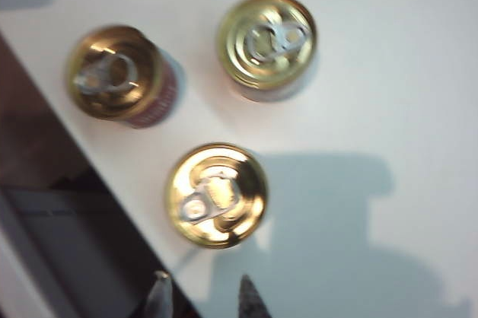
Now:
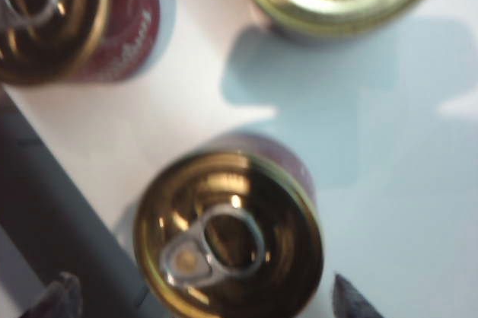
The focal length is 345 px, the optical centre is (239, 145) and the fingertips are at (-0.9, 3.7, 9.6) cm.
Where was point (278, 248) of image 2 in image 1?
[249, 195]
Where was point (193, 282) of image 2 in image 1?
[199, 220]
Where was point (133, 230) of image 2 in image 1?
[163, 193]
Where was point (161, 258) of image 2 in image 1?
[180, 208]
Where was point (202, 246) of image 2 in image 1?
[205, 197]
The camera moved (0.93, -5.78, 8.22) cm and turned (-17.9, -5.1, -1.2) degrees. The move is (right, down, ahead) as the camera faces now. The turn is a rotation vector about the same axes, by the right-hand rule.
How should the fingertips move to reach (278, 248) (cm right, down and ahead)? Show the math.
In image 1: (249, 195)
Lens distortion: small
With the camera's turn undone = (249, 195) rotated by (17.9, 5.1, 1.2) degrees = (280, 87)
Parallax in y = 87 − 248 = -161 px
Pixels from centre = 87 − 145 = -58 px
Depth = (focal length × move down − pixels from centre × move ahead) / parallax = (345 × (-5.78) − (-58) × 8.22) / (-161) = (-1994.1 − (-476.76)) / (-161) = -1517.34 / (-161) = 9.4 cm
Right of the camera = (x − centre x) × depth / focal length = (278 − 239) × 9.4 / 345 = 1.1 cm
Down from the camera = (y − centre y) × depth / focal length = (248 − 145) × 9.4 / 345 = 2.8 cm
Offset = (right, down, depth) − fingertips = (1.1, 2.8, 9.4) − (-0.9, 3.7, 9.6) = (2.0, -0.9, -0.2) cm
Between the fingers? yes
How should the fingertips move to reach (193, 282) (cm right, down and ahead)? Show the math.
In image 1: (199, 220)
Lens distortion: small
With the camera's turn undone = (199, 220) rotated by (17.9, 5.1, 1.2) degrees = (230, 110)
Parallax in y = 110 − 282 = -172 px
Pixels from centre = 110 − 145 = -35 px
Depth = (focal length × move down − pixels from centre × move ahead) / parallax = (345 × (-5.78) − (-35) × 8.22) / (-172) = (-1994.1 − (-287.7)) / (-172) = -1706.4 / (-172) = 9.9 cm
Right of the camera = (x − centre x) × depth / focal length = (193 − 239) × 9.9 / 345 = -1.3 cm
Down from the camera = (y − centre y) × depth / focal length = (282 − 145) × 9.9 / 345 = 3.9 cm
Offset = (right, down, depth) − fingertips = (-1.3, 3.9, 9.9) − (-0.9, 3.7, 9.6) = (-0.4, 0.2, 0.3) cm
Between the fingers? yes
